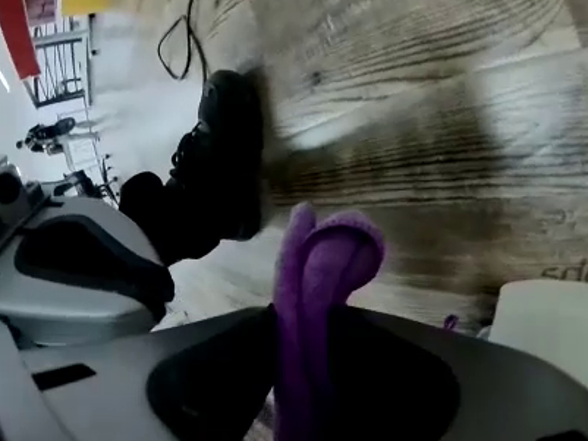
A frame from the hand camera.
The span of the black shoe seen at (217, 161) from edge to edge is 0.118 metres.
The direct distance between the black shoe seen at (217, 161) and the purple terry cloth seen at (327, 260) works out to 0.233 metres.
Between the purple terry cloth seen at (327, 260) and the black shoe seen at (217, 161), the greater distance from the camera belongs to the black shoe.
